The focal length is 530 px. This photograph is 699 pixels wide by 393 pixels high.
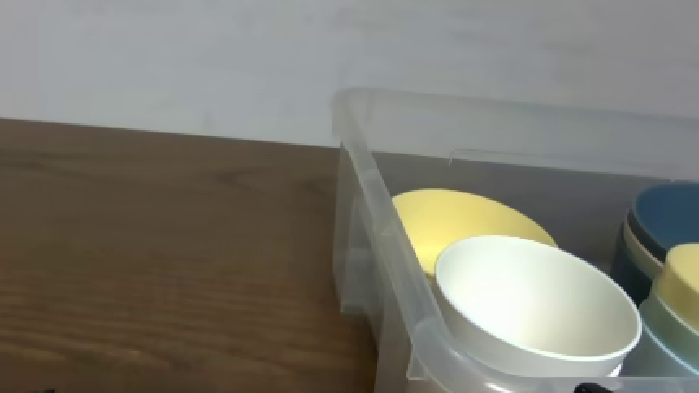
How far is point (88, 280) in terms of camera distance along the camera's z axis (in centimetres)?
35.8

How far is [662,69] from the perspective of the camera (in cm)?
61.8

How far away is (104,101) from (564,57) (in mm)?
507

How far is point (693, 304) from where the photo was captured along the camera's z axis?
23.5 cm

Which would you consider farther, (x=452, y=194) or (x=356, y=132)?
(x=452, y=194)

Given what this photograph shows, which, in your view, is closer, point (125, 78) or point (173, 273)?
point (173, 273)

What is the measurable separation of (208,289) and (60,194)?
18.9 cm

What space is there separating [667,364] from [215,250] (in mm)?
305

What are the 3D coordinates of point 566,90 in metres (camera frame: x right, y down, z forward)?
(0.240, -0.118, 0.619)

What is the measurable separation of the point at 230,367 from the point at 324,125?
356mm

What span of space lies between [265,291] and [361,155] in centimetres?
14.8

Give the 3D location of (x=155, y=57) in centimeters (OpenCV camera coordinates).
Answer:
(-20.9, -14.9, 55.7)

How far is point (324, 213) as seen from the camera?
491mm

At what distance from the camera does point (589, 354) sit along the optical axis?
0.21m

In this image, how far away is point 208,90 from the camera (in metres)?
0.58

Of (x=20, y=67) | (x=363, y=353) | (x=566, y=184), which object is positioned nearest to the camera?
(x=363, y=353)

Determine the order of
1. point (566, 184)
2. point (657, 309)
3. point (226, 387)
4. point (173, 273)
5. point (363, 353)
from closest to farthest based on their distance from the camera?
1. point (657, 309)
2. point (226, 387)
3. point (363, 353)
4. point (173, 273)
5. point (566, 184)

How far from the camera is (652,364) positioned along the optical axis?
24.7cm

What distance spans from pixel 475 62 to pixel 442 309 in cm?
45.2

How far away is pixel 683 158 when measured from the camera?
44.3 centimetres

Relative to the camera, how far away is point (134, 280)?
0.37 meters

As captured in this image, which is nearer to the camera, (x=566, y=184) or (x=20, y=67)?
(x=566, y=184)

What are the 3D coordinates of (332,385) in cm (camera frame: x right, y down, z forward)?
(-1.1, 11.4, 31.3)
